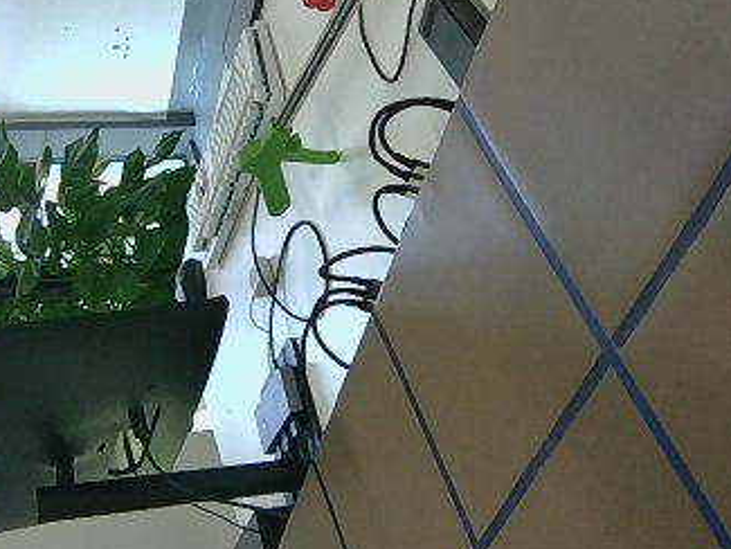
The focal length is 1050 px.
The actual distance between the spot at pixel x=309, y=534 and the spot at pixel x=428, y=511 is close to 30.0 cm.
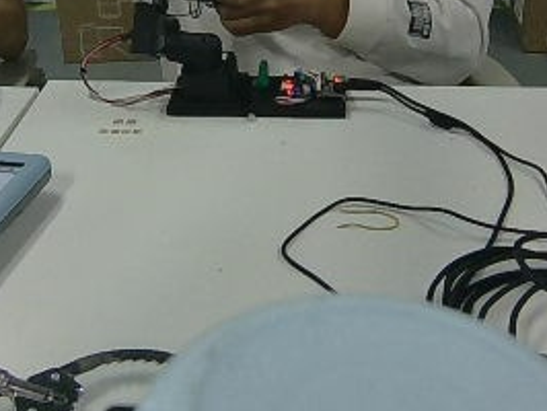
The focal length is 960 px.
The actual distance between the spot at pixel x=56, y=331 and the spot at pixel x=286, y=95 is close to 41.7 cm.
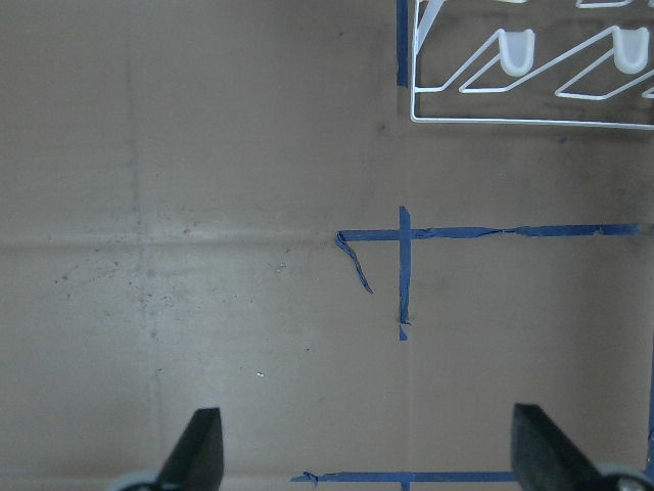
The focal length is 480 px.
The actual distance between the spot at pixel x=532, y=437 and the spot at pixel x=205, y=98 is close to 39.9 cm.
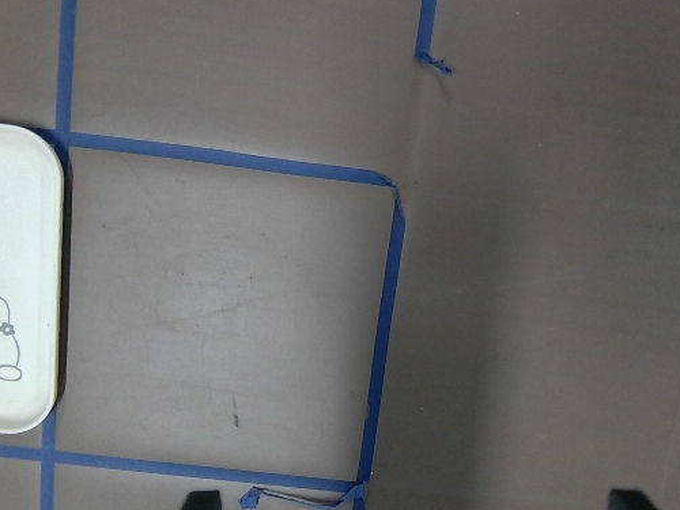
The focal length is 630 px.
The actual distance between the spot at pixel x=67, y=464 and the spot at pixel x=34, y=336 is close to 10.3 cm.
